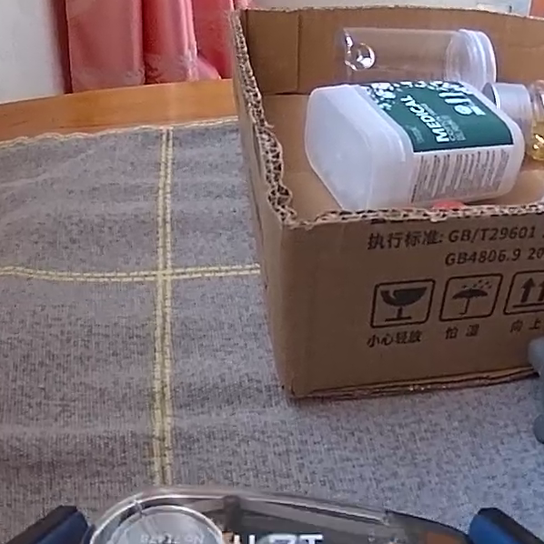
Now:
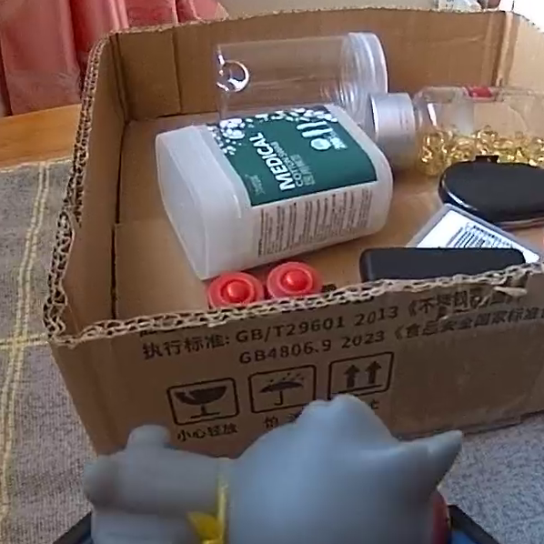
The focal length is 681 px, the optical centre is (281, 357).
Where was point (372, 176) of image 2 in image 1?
[509, 139]
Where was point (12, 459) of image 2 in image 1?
[174, 374]
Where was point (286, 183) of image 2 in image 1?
[441, 136]
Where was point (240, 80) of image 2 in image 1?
[367, 60]
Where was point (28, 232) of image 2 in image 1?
[159, 182]
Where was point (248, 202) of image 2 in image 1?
[411, 148]
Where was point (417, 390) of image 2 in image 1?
out of view
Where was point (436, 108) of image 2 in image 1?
out of view
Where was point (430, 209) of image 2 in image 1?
out of view
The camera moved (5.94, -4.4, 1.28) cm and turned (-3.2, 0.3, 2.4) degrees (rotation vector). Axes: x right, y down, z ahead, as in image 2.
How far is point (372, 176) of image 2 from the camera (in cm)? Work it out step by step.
In image 1: (509, 139)
Lens distortion: too large to triangulate
Depth by eye ≈ 25.9 cm
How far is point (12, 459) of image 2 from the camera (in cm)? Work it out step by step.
In image 1: (174, 374)
Lens distortion: too large to triangulate
Depth by eye ≈ 23.8 cm
